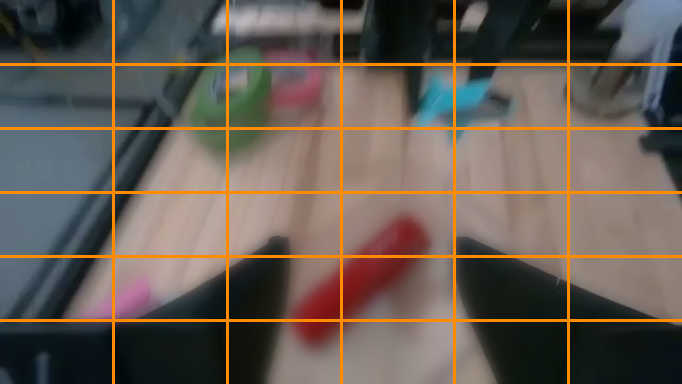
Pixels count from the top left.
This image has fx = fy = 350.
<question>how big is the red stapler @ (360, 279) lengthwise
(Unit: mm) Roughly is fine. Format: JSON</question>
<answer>{"answer_mm": 163}</answer>
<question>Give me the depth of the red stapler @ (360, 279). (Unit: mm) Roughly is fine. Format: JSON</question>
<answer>{"answer_mm": 340}</answer>
